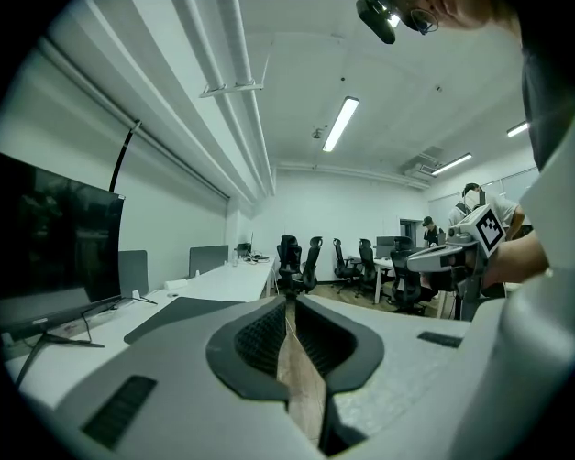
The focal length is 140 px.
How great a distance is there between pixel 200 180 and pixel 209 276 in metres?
1.084

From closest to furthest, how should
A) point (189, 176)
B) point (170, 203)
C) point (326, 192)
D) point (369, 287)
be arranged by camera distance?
point (170, 203) < point (189, 176) < point (369, 287) < point (326, 192)

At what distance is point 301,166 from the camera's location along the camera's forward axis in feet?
10.203

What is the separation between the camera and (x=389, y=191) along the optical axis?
344.7cm

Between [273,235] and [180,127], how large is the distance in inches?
107.11

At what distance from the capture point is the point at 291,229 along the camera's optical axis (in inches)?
129.53

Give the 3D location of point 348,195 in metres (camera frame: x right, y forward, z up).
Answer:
(1.571, 3.378, 0.895)

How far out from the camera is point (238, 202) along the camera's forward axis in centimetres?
231.3

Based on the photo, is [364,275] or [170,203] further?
[364,275]

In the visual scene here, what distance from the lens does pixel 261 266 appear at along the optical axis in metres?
1.772

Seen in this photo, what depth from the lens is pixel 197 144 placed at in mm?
997

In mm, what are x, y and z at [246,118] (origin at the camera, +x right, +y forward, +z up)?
(-699, 1916, 1875)

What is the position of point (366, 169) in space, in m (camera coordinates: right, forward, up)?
(2.038, 3.140, 1.558)

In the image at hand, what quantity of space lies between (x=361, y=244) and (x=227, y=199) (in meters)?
2.583

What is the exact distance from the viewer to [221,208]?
2.093 meters

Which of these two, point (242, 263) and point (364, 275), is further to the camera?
point (364, 275)

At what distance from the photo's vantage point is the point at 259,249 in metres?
3.213

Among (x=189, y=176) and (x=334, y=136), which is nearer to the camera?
(x=189, y=176)

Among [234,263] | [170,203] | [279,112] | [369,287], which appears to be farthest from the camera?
[369,287]

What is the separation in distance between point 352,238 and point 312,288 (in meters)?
1.892

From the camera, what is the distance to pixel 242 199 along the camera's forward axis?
2.522 metres

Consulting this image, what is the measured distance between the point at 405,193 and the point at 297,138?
3.641 m

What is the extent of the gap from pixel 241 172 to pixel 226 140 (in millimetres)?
658
